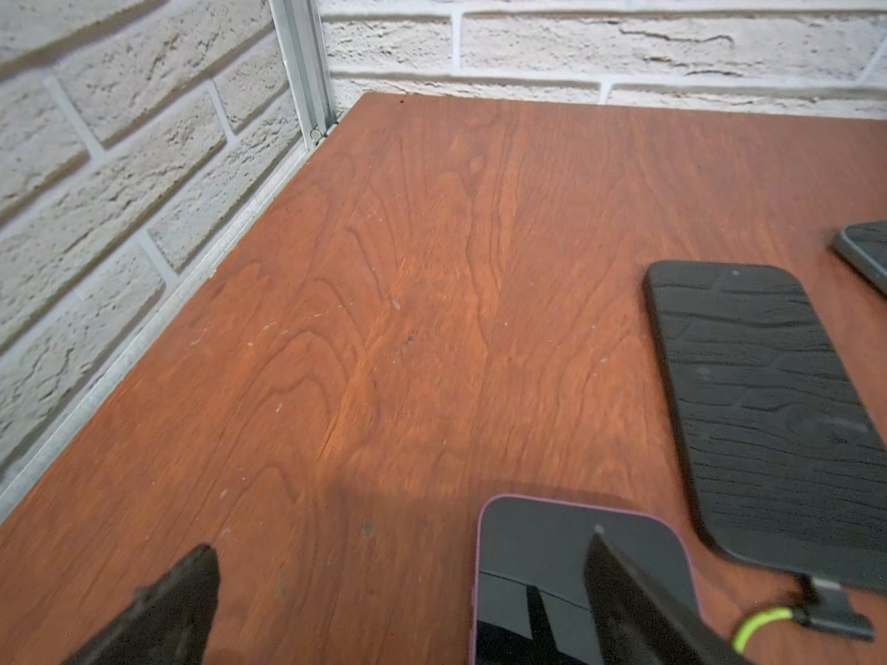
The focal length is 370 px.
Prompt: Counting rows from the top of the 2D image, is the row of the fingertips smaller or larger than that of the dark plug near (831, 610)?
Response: smaller

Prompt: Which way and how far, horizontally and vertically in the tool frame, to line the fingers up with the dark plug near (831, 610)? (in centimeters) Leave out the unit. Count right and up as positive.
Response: (13, -4)

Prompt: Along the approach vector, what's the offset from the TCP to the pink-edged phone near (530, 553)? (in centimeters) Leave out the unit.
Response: 3

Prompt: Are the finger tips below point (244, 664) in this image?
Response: no

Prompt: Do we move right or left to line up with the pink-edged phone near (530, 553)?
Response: right

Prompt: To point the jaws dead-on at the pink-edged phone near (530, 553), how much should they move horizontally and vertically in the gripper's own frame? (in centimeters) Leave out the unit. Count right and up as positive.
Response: (5, -4)

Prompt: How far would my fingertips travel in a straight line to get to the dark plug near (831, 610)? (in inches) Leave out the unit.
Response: 6

